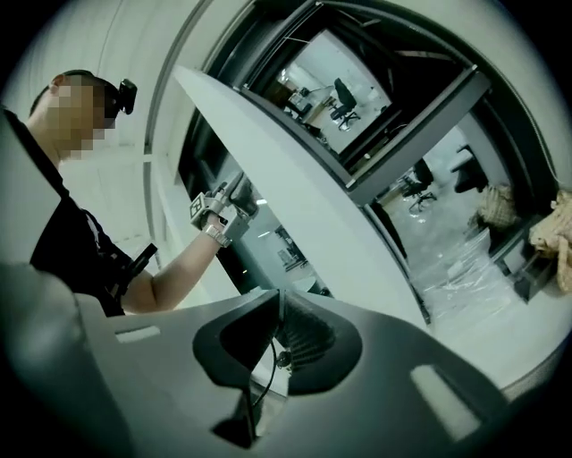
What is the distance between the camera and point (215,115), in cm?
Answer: Around 26.3 centimeters
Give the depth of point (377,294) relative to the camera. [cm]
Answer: Around 16.2 centimeters
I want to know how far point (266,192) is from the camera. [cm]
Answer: Around 23.1 centimeters
